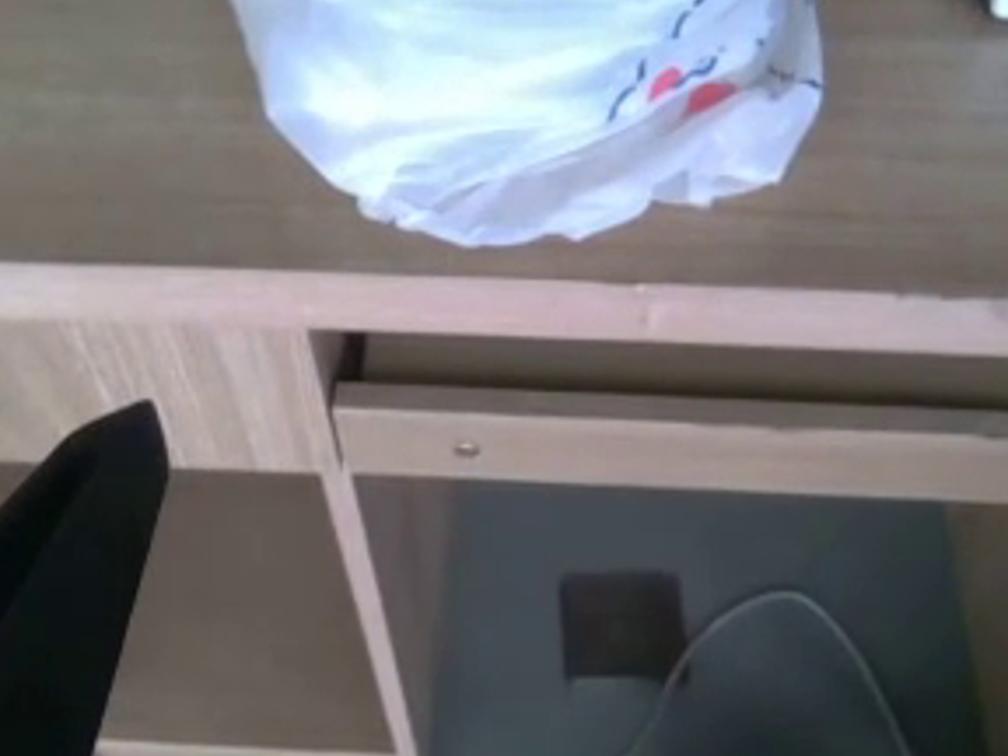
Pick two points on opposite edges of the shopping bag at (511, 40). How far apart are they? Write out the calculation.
True span ≈ 19.5 cm
Opposite edges: (246, 40), (820, 40)
Apparent span = 820 − 246 = 574 px
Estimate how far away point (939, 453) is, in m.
0.485
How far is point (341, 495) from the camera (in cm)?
56.3
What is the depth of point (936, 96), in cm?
43.9
